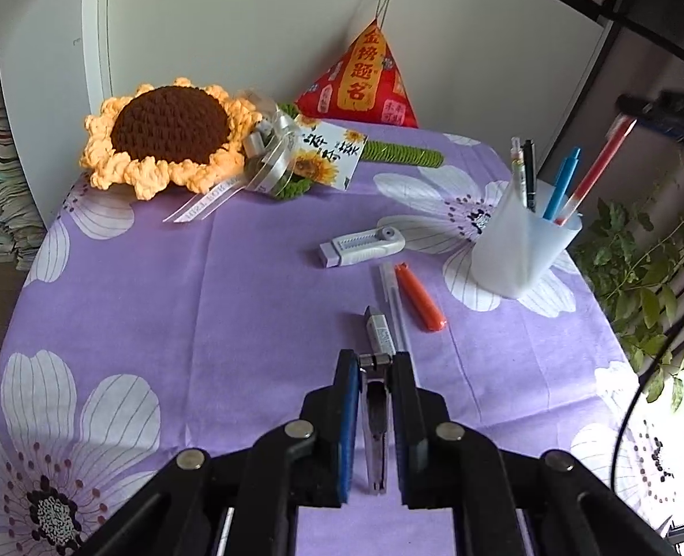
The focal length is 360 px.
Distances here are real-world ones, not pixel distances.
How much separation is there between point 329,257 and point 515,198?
0.517 feet

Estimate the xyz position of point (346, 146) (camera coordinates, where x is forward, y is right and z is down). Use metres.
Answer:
(0.378, 0.003, -0.146)

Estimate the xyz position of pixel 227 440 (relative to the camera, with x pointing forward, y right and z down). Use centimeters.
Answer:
(19.4, -7.2, 9.9)

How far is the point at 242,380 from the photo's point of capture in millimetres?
223

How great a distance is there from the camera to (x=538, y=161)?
2.743 ft

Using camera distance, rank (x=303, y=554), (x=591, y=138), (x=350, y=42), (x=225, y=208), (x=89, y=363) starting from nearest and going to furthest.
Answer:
(x=303, y=554) → (x=89, y=363) → (x=225, y=208) → (x=350, y=42) → (x=591, y=138)

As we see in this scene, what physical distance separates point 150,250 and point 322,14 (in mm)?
504

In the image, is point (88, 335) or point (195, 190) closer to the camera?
point (88, 335)

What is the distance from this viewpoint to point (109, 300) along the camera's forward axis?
0.239m

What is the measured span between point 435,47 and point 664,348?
2.492ft

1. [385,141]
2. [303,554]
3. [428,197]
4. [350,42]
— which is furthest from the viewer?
[350,42]

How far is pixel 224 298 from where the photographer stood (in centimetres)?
26.1

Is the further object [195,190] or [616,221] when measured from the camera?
[616,221]

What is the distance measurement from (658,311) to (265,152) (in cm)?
72.5

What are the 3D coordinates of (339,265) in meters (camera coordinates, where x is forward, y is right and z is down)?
(0.298, -0.002, -0.011)

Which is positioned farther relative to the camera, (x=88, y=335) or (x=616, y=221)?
(x=616, y=221)

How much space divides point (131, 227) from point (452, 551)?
0.364m

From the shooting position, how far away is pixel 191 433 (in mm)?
192

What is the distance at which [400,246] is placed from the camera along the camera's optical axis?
0.316 metres

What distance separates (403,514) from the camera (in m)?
0.179

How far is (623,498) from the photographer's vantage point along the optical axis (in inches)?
7.13

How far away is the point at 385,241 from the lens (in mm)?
308

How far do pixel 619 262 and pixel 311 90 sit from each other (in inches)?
24.38
